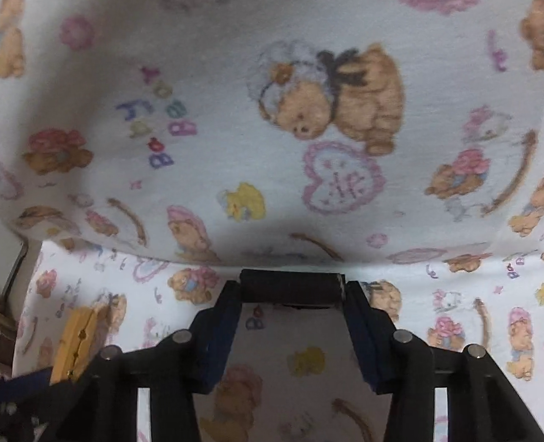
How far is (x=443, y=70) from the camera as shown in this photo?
0.143ft

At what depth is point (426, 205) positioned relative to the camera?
0.08 meters

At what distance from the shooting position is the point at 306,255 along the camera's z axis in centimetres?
11.8

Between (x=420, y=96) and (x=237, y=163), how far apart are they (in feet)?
0.18

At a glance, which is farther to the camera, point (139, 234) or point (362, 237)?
point (139, 234)

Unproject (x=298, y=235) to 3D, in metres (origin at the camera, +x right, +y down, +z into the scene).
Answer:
(0.010, 0.006, 0.102)

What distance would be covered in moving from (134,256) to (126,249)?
0.097ft

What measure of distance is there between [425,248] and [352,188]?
0.184 feet

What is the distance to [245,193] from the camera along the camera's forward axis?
0.285ft

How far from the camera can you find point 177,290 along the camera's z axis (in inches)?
5.76

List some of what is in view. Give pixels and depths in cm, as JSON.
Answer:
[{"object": "small black cylinder", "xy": [290, 288], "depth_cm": 11.4}]

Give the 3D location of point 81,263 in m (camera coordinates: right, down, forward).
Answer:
(-0.165, 0.036, 0.176)

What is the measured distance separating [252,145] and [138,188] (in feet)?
0.18

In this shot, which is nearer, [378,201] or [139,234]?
[378,201]

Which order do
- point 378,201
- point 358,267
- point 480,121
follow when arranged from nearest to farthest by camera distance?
point 480,121 < point 378,201 < point 358,267

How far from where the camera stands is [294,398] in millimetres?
102

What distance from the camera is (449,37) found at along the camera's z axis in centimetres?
3.7

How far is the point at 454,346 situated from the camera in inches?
3.90
